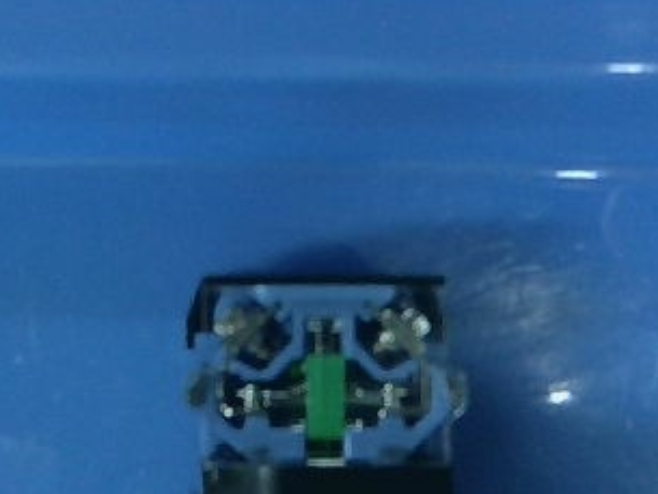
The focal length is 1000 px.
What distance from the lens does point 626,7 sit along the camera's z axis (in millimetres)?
139

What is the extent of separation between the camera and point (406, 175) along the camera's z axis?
0.163 m

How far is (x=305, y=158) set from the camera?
0.160m

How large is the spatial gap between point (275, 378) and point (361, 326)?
0.57 inches

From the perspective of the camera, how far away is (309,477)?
136 mm

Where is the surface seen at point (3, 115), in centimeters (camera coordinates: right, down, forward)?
(-4.8, -1.9, 14.3)

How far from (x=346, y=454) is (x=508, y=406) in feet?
0.126

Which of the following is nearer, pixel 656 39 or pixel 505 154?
pixel 656 39

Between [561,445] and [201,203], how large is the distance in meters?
0.071

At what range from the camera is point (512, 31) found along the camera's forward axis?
0.138 m

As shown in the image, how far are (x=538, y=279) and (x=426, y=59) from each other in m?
0.047

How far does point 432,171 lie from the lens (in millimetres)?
163

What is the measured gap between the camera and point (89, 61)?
0.433 feet

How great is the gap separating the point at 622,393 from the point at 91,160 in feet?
0.309

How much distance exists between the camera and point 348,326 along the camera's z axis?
0.145 m

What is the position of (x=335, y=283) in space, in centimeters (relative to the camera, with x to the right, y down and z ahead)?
(0.1, 0.5, 14.7)

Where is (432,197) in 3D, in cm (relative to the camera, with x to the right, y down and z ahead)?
(1.7, -0.8, 16.4)

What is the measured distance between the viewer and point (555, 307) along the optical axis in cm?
16.7

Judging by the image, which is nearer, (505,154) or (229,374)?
(229,374)

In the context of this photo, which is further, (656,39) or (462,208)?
(462,208)

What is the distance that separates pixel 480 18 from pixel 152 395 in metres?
0.076
